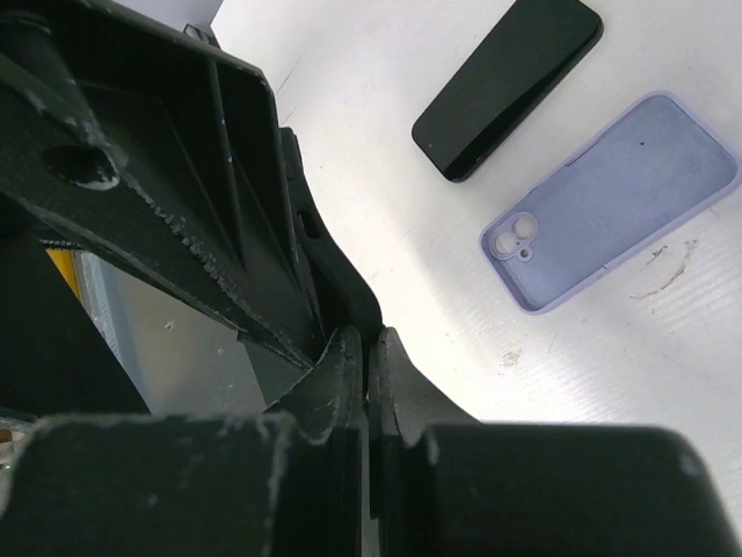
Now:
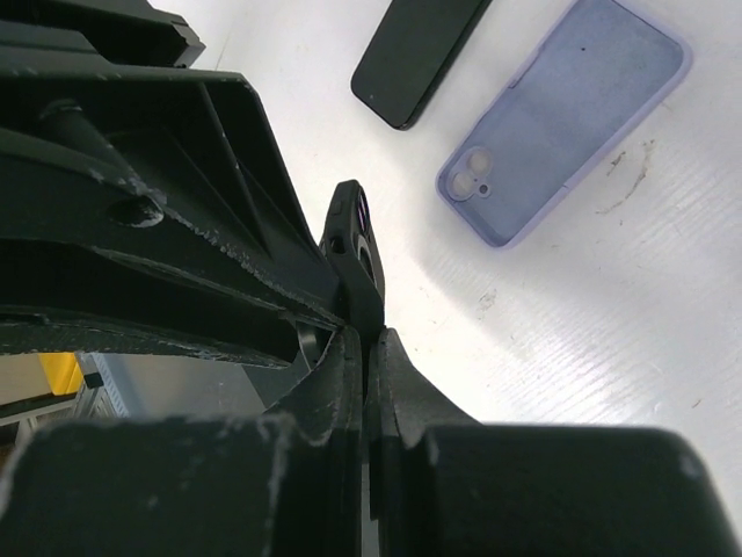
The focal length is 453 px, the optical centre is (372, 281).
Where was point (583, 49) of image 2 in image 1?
[642, 143]
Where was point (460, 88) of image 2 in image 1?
[518, 155]
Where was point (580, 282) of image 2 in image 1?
[604, 359]
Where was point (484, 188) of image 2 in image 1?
[525, 252]
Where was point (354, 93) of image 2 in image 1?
[413, 138]
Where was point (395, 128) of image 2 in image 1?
[448, 179]
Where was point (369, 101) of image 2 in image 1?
[427, 149]
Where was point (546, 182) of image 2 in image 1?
[587, 259]
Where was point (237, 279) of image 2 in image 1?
moved
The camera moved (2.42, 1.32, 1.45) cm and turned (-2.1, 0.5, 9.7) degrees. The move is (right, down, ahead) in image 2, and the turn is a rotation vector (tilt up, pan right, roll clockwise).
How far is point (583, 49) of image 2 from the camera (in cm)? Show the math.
Match in image 1: (642, 143)
Lens distortion: small
With the camera's turn undone = (642, 143) rotated by (2.1, -0.5, -9.7) degrees = (612, 82)
Parallax in y = 82 - 49 = 33 px
Pixels from centre = 82 - 281 = -199 px
Depth = (focal length * move down - pixels from centre * move ahead) / parallax = (453 * 1.32 - (-199) * 1.45) / 33 = (597.96 - (-288.55)) / 33 = 886.51 / 33 = 26.9 cm
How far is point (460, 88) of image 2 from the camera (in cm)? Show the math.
Match in image 1: (518, 155)
Lens distortion: small
With the camera's turn undone = (518, 155) rotated by (2.1, -0.5, -9.7) degrees = (490, 115)
Parallax in x = 490 - 460 = 30 px
Pixels from centre = 490 - 372 = 118 px
Depth = (focal length * move right - pixels from centre * move ahead) / parallax = (453 * 2.42 - 118 * 1.45) / 30 = (1096.26 - 171.1) / 30 = 925.16 / 30 = 30.8 cm
